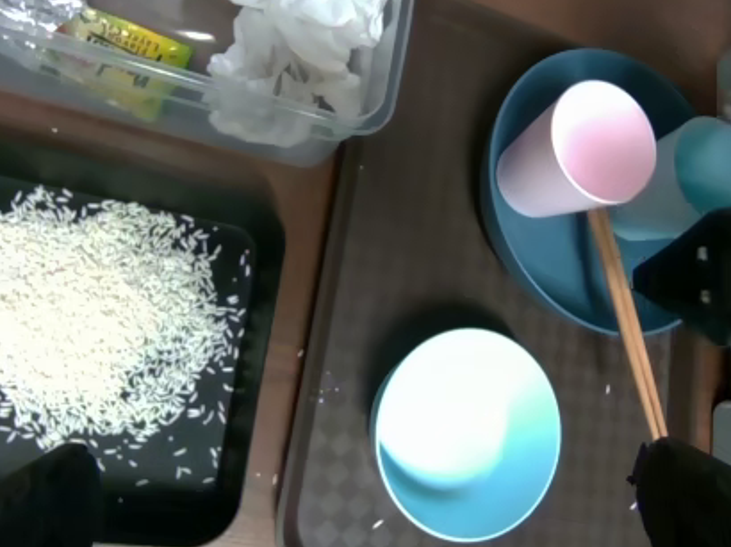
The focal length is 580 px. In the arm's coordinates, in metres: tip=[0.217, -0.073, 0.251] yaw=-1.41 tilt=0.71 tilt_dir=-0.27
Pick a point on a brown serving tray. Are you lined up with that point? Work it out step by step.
Brown serving tray: pixel (412, 159)
Where the gripper would land if lowered vertically: (210, 397)
Gap right in the picture ≈ 0.127 m
Gap up in the picture ≈ 0.159 m
Picture right, in the arm's axes = (cos(yaw), sin(yaw)) = (cos(-1.41), sin(-1.41)) = (0.160, -0.987)
Picture up, in the arm's axes = (-sin(yaw), cos(yaw)) = (0.987, 0.160)
Move = gap right × picture right + gap up × picture up = 0.127 × (0.160, -0.987) + 0.159 × (0.987, 0.160) = (0.177, -0.100) m
New position = tip + move = (0.217, -0.073) + (0.177, -0.100) = (0.394, -0.173) m
Length of the move = √(0.177² + (-0.100)²) = 0.203 m
Lined up (within 0.02 m)? 0.203 ≥ 0.02, so no
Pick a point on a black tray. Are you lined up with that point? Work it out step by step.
Black tray: pixel (243, 391)
Where the gripper would land if lowered vertically: (210, 397)
Gap right in the picture ≈ 0.019 m
Gap up in the picture ≈ 0.003 m
Picture right, in the arm's axes = (cos(yaw), sin(yaw)) = (cos(-1.41), sin(-1.41)) = (0.160, -0.987)
Picture up, in the arm's axes = (-sin(yaw), cos(yaw)) = (0.987, 0.160)
Move = gap right × picture right + gap up × picture up = 0.019 × (0.160, -0.987) + 0.003 × (0.987, 0.160) = (0.006, -0.018) m
New position = tip + move = (0.217, -0.073) + (0.006, -0.018) = (0.223, -0.091) m
Length of the move = √(0.006² + (-0.018)²) = 0.019 m
Lined up (within 0.02 m)? 0.019 < 0.02, so yes
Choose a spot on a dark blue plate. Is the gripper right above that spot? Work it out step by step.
Dark blue plate: pixel (548, 266)
Where the gripper would land if lowered vertically: (210, 397)
Gap right in the picture ≈ 0.230 m
Gap up in the picture ≈ 0.090 m
Picture right, in the arm's axes = (cos(yaw), sin(yaw)) = (cos(-1.41), sin(-1.41)) = (0.160, -0.987)
Picture up, in the arm's axes = (-sin(yaw), cos(yaw)) = (0.987, 0.160)
Move = gap right × picture right + gap up × picture up = 0.230 × (0.160, -0.987) + 0.090 × (0.987, 0.160) = (0.126, -0.213) m
New position = tip + move = (0.217, -0.073) + (0.126, -0.213) = (0.343, -0.286) m
Length of the move = √(0.126² + (-0.213)²) = 0.247 m
Lined up (within 0.02 m)? 0.247 ≥ 0.02, so no
